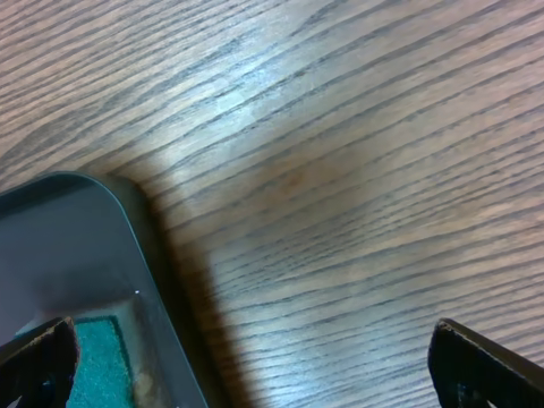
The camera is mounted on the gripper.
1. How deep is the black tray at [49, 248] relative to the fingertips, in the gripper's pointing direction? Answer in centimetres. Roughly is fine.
roughly 10 centimetres
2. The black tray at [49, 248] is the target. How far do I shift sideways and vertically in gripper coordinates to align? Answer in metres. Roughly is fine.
0.11 metres to the left, 0.03 metres down
